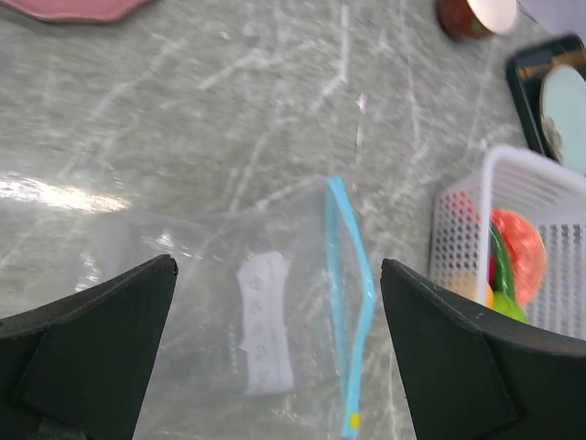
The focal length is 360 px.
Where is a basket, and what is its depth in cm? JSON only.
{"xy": [519, 181], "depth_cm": 44.9}
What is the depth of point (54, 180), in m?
0.289
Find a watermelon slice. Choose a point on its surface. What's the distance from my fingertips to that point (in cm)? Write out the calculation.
Where the fingertips would meet: at (277, 265), depth ≈ 14.9 cm
Watermelon slice: at (524, 243), depth ≈ 50.5 cm
Forward = object depth - fingertip depth = 50.5 - 14.9 = 35.6 cm
Right of the fingertips ≈ 33.7 cm
Down from the fingertips ≈ 1.2 cm
Total distance = √(forward² + right² + down²) = √(35.6² + 33.7² + 1.2²) = 49.0 cm
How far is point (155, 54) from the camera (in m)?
0.332
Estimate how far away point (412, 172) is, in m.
0.470
